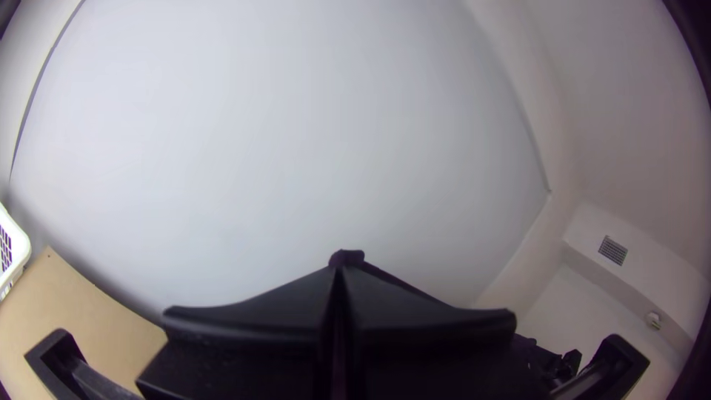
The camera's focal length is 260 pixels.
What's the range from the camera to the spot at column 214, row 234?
Relative to the camera, the spot at column 214, row 234 sits at a depth of 55.4 centimetres.
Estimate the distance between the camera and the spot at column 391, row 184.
Measured from the camera, the spot at column 391, row 184 is 64.4 centimetres away.
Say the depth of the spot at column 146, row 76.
Seen from the camera, the spot at column 146, row 76 lies at a depth of 39.3 centimetres.
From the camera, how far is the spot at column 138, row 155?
From the lens, the spot at column 138, row 155 is about 44.3 centimetres away.
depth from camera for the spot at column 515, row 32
From the look of it, the spot at column 515, row 32 is 59.1 centimetres from the camera.
